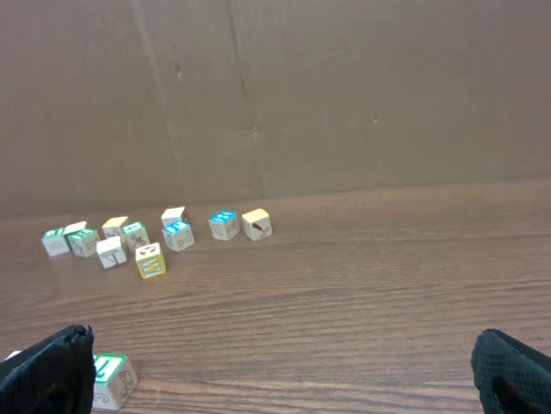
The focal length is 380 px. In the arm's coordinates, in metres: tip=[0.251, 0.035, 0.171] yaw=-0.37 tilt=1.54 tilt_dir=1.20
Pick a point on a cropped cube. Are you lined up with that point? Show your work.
Cropped cube: at (224, 222)
Where the gripper would land if lowered vertically: below the image
Gap right in the image ~ -0.123 m
Gap up in the image ~ 0.396 m
Image right, in the arm's axes = (cos(yaw), sin(yaw)) = (cos(-0.37), sin(-0.37)) = (0.932, -0.362)
Image up, in the arm's axes = (-sin(yaw), cos(yaw)) = (0.362, 0.932)
Move = gap right * image right + gap up * image up = -0.123 * (0.932, -0.362) + 0.396 * (0.362, 0.932) = (0.029, 0.414) m
New position = tip + move = (0.251, 0.035) + (0.029, 0.414) = (0.280, 0.449) m
Length of the move = sqrt(0.029**2 + 0.414**2) = 0.415 m
Lined up (within 0.02 m)? 0.415 >= 0.02, so no
